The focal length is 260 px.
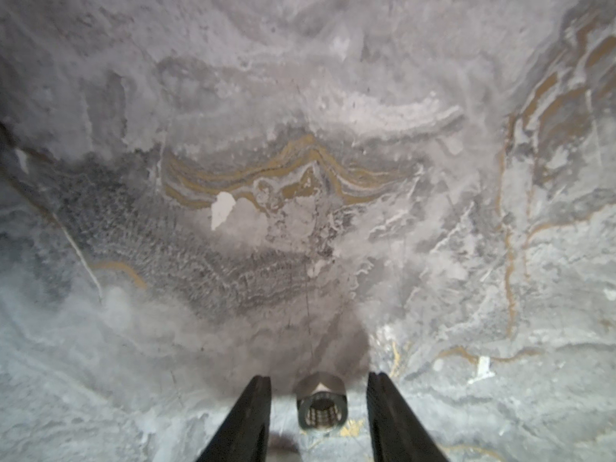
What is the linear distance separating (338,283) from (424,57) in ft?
0.246

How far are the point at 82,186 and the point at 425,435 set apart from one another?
11.8 cm

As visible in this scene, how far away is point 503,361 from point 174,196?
0.450 ft

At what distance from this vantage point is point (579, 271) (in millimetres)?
95

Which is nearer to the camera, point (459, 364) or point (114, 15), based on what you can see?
point (114, 15)

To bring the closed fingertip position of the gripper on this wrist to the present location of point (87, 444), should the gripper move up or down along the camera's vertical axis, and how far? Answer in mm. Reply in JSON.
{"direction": "down", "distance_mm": 23}

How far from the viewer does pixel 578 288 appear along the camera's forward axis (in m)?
0.096

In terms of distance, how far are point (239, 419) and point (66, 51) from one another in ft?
0.359

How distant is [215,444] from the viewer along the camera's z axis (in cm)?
6.3

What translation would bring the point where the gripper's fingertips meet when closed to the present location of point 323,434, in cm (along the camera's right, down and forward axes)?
(0.2, 2.4, 0.8)

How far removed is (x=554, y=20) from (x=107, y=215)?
15.5 cm

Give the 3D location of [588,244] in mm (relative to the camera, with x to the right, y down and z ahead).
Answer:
(107, 5, 94)

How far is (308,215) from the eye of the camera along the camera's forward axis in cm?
8.8

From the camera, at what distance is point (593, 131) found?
8.7 cm

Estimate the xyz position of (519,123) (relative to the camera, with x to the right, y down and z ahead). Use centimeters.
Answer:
(7.3, -3.4, 8.6)

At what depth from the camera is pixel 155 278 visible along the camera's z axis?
0.090 m

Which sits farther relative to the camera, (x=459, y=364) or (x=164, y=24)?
(x=459, y=364)

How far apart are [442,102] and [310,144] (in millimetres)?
45

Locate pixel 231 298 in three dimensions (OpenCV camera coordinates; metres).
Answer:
(-0.027, 0.022, 0.092)

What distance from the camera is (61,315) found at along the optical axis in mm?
91

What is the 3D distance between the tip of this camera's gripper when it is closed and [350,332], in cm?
2.1

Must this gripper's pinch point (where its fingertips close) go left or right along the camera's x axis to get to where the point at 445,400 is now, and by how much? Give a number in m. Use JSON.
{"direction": "right", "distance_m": 0.052}

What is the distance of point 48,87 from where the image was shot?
0.263 ft

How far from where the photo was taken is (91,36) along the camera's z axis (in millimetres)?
78
